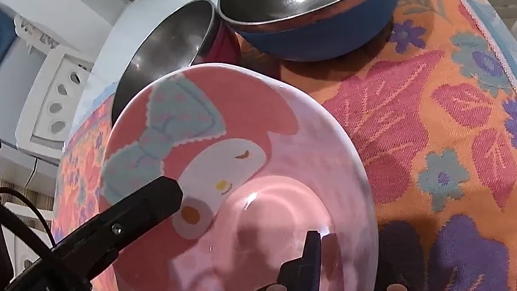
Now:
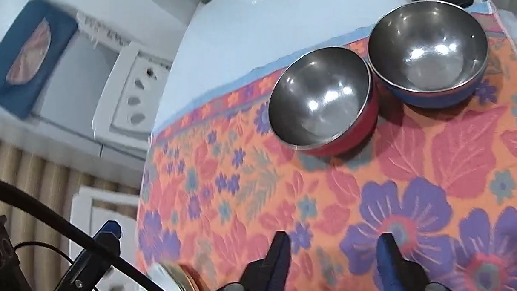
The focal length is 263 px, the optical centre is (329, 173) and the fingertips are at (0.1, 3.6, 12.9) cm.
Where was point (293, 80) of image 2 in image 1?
[140, 54]
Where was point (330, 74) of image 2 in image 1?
[180, 38]
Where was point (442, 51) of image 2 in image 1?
out of view
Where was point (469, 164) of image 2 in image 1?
[380, 144]
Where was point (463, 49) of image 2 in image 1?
out of view
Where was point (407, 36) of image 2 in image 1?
out of view
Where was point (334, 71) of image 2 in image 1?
[189, 33]
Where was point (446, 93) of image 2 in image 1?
[317, 18]
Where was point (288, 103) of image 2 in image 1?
[134, 81]
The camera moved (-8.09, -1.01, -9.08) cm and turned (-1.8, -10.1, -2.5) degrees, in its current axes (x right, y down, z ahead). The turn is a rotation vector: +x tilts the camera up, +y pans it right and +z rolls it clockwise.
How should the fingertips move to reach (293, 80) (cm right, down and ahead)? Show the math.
Match in image 1: (140, 54)
Lens distortion: too large to triangulate
Depth ≈ 28.7 cm
Right of the camera ≈ -4.2 cm
Down from the camera ≈ -10.7 cm
From the fingertips = (right, down, depth) − fingertips = (-4.2, -10.7, 28.7) − (0.1, 3.6, 12.9) = (-4.3, -14.3, 15.8) cm
Between the fingers? no
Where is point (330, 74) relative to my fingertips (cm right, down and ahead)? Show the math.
Match in image 1: (180, 38)
Lens distortion: too large to triangulate
Depth ≈ 27.5 cm
Right of the camera ≈ 0.1 cm
Down from the camera ≈ -10.9 cm
From the fingertips = (right, down, depth) − fingertips = (0.1, -10.9, 27.5) − (0.1, 3.6, 12.9) = (0.0, -14.5, 14.6) cm
Between the fingers? no
